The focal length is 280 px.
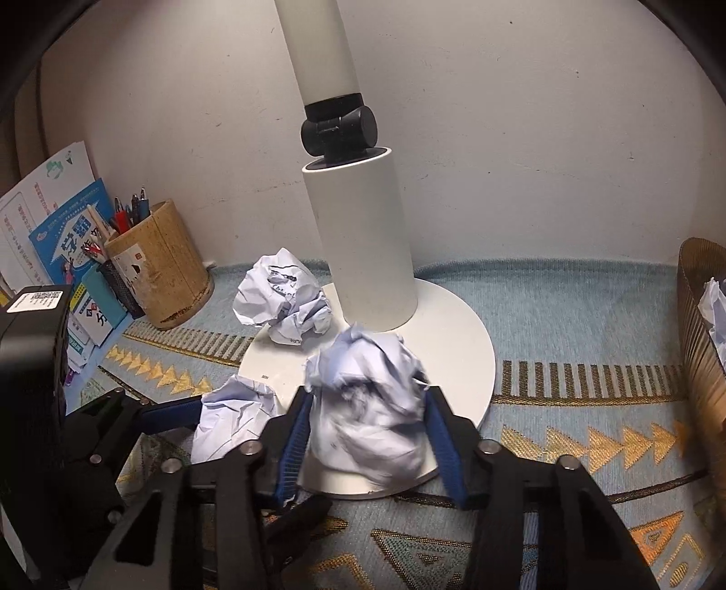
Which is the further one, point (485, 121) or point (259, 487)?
point (485, 121)

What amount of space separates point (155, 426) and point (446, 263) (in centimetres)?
30.4

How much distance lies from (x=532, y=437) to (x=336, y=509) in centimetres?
12.7

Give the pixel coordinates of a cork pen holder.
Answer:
(159,268)

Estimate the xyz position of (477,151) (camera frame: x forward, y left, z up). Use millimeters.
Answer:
(194, -95, 147)

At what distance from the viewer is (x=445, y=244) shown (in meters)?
0.27

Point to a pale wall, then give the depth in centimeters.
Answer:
[522,136], 16.9 centimeters

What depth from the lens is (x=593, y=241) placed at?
8.13 inches

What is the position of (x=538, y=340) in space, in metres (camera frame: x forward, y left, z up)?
(0.189, -0.134, -0.013)

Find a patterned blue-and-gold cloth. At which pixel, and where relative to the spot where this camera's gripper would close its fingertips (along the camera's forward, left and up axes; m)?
(567,327), offset (0.059, -0.166, 0.033)

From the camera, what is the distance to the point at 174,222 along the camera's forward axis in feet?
0.95

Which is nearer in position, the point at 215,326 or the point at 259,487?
the point at 259,487

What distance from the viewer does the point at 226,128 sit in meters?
0.23

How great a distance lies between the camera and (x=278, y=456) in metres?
0.08

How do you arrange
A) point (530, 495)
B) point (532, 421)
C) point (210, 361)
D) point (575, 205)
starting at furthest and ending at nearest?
point (210, 361), point (575, 205), point (532, 421), point (530, 495)

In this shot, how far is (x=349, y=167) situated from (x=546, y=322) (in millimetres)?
190

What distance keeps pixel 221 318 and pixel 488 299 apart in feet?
0.97

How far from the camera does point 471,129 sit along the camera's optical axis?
18.1cm

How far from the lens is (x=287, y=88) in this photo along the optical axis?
18.7 cm

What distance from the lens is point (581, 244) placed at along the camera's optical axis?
0.703ft

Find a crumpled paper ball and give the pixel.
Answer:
(368, 400)
